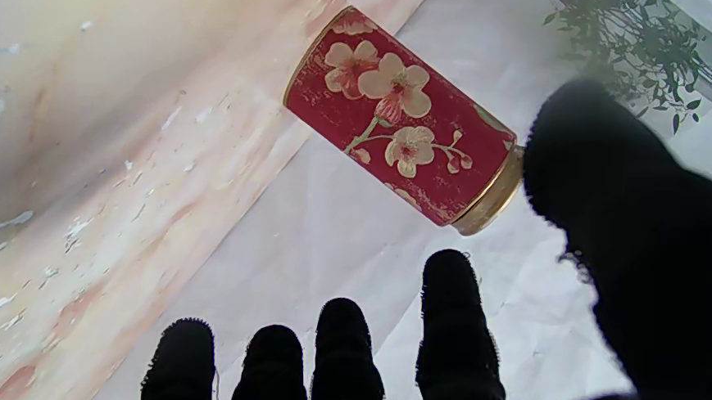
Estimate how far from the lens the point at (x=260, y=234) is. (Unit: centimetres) The point at (x=260, y=234) sits about 57.6 cm away.
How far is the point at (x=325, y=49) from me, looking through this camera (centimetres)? The camera is 32.6 cm from the point at (x=325, y=49).
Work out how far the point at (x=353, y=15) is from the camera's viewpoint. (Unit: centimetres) About 34.3 cm.
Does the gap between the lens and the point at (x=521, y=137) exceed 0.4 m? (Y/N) Y.
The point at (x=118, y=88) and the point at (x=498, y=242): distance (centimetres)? 56.8 cm
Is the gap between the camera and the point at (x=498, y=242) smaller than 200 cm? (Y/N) Y.
